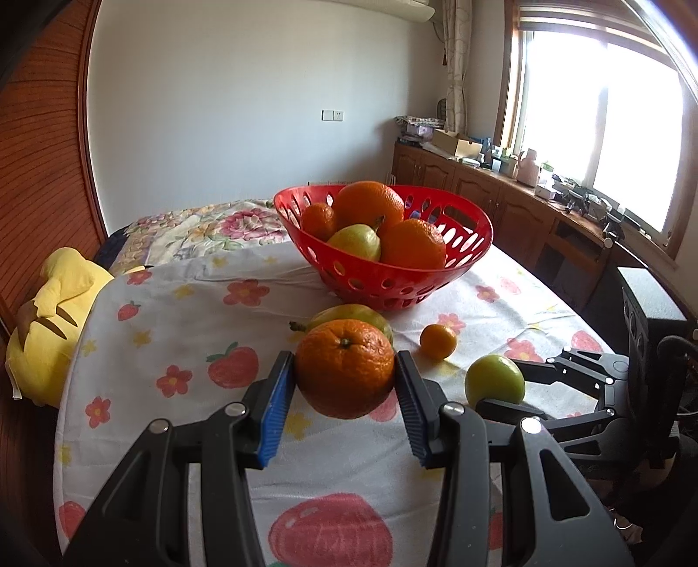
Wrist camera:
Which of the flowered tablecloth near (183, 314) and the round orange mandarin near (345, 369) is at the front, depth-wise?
The round orange mandarin.
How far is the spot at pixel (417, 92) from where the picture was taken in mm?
1813 mm.
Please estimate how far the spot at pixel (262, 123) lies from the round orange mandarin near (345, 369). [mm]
2037 mm.
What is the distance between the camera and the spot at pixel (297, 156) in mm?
1866 mm.
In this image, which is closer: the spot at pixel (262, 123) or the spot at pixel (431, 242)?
The spot at pixel (431, 242).
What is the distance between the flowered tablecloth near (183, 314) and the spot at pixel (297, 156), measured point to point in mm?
1928 mm.
